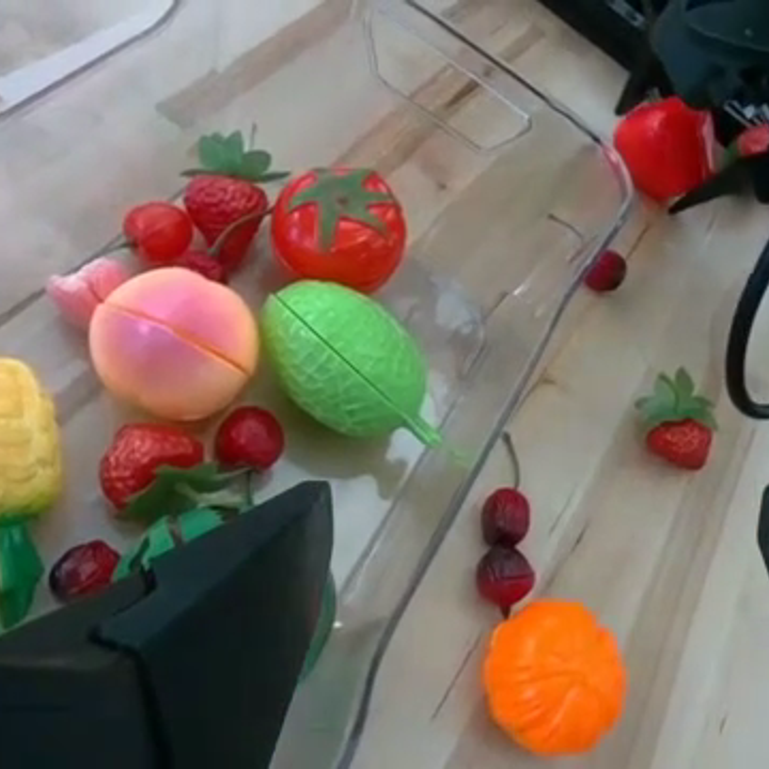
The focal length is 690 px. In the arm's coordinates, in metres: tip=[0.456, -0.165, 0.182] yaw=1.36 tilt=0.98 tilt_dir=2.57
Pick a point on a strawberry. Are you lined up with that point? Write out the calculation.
Strawberry: at (678, 426)
Spot straight below the gripper: (296, 669)
Error right in the picture: about 0.153 m
Error up in the picture: about 0.112 m
Picture right, in the arm's axes = (cos(yaw), sin(yaw)) = (cos(1.36), sin(1.36)) = (0.209, 0.978)
Picture up, in the arm's axes = (-sin(yaw), cos(yaw)) = (-0.978, 0.209)
Move = error right * picture right + error up * picture up = 0.153 * (0.209, 0.978) + 0.112 * (-0.978, 0.209) = (-0.078, 0.173) m
New position = tip + move = (0.456, -0.165) + (-0.078, 0.173) = (0.378, 0.008) m
Length of the move = sqrt((-0.078)^2 + 0.173^2) = 0.190 m
Lined up (within 0.02 m)? 0.190 >= 0.02, so no
